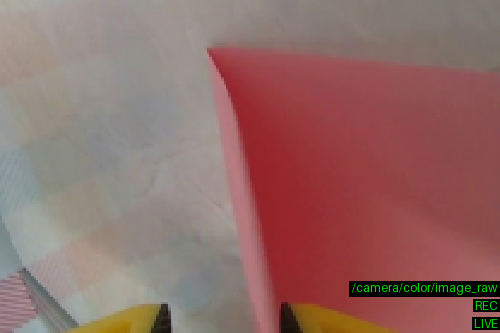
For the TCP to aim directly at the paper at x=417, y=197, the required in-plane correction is 4.2 cm right and 1.7 cm up.
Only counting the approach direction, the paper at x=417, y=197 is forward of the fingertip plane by 2.1 cm.
